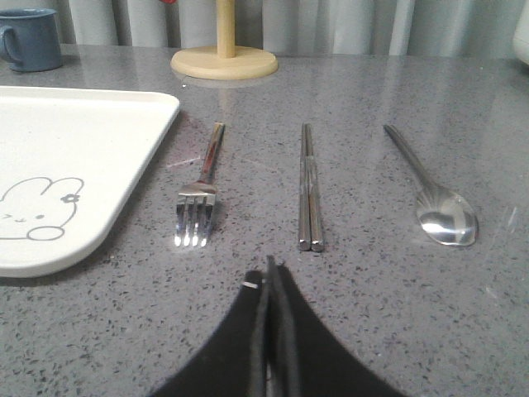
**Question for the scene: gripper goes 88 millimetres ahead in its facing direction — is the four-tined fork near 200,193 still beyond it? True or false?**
true

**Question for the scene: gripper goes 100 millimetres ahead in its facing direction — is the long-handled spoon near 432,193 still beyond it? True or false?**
true

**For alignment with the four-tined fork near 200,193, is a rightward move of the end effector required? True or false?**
false

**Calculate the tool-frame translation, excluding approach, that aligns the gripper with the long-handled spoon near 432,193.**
right: 117 millimetres; down: 35 millimetres

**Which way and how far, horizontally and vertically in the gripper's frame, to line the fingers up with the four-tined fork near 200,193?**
left: 42 millimetres; down: 21 millimetres

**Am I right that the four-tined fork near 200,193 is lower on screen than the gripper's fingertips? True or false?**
false

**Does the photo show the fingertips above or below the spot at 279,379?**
above

